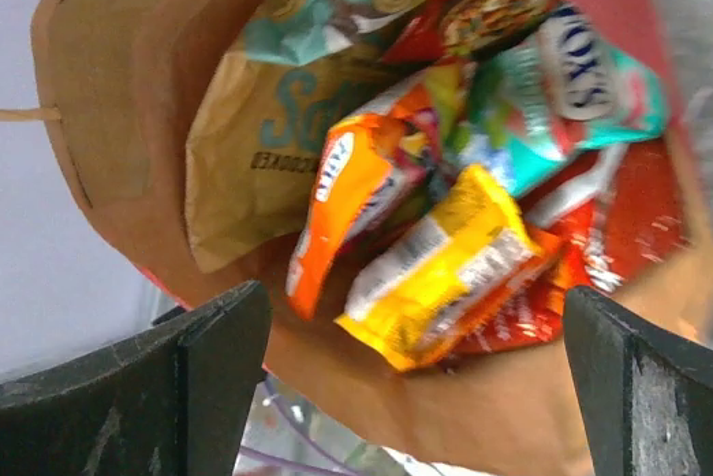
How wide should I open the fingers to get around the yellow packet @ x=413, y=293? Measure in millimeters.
59 millimeters
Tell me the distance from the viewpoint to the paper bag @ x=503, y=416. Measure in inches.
12.3 inches
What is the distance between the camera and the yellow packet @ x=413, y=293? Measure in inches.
12.5 inches
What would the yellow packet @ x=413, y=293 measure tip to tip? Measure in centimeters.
12.3 centimeters
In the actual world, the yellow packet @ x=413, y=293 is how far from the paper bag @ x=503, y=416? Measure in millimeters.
89 millimeters
